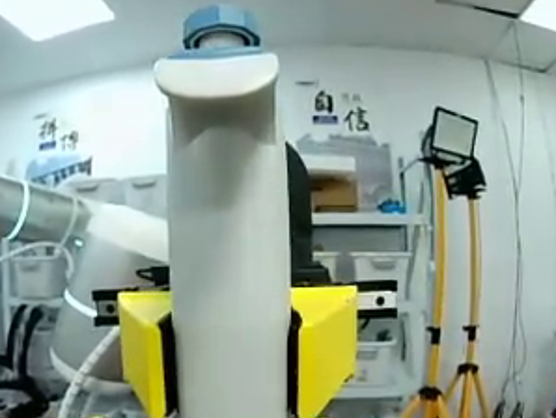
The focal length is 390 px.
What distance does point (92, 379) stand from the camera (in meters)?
0.276

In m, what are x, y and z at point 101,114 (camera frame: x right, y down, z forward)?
(-1.222, -0.721, 2.581)

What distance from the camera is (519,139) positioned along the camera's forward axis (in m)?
2.439

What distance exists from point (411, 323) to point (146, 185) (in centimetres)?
166.2

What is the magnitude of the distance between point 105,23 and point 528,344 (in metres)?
3.432

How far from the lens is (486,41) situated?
2.334m

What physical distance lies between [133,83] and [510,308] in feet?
9.835

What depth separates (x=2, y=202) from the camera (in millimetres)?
479

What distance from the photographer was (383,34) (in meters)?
2.432

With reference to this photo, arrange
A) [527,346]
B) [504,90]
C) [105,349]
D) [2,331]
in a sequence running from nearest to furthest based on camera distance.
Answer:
[105,349]
[2,331]
[527,346]
[504,90]

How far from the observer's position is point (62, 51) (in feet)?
7.627

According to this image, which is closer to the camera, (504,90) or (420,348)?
(420,348)

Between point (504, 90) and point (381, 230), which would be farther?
point (504, 90)

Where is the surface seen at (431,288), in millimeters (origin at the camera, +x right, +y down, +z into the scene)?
(744, 345, 1757)

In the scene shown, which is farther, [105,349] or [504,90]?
[504,90]

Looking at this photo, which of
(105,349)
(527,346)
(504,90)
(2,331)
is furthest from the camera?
(504,90)

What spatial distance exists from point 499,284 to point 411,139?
3.573 ft

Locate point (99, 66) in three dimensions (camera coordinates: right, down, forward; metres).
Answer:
(-1.265, -1.126, 2.613)

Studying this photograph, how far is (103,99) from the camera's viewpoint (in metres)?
2.604

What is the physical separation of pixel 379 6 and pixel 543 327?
2.309m

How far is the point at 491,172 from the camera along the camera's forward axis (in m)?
2.399

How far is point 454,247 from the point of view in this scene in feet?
7.495

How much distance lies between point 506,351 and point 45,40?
12.020 ft
